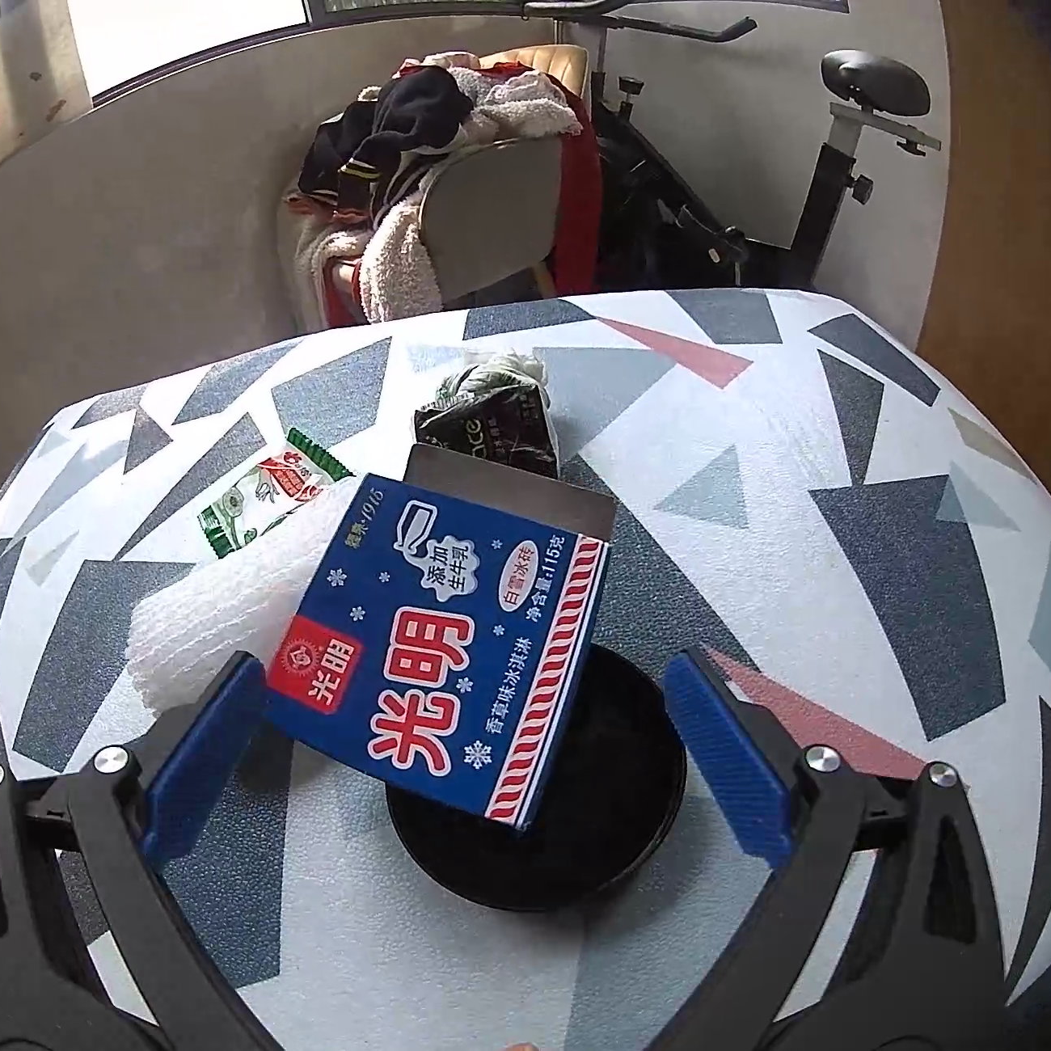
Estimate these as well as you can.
<question>Along the viewing direction, how far away is the blue ice-cream carton, in centimetres?</question>
<answer>Approximately 12.7 cm</answer>
<question>How wide must the gripper open to fit around the blue ice-cream carton, in centimetres?</question>
<answer>Approximately 7.8 cm</answer>
<question>From where this photo was taken, how far away is the dark crumpled wrapper at (492, 421), in centimetres?</question>
<answer>Approximately 23.5 cm</answer>
<question>From the camera's point of view, is the round black lid or the green snack wrapper at (266, 502) farther away?</question>
<answer>The green snack wrapper</answer>
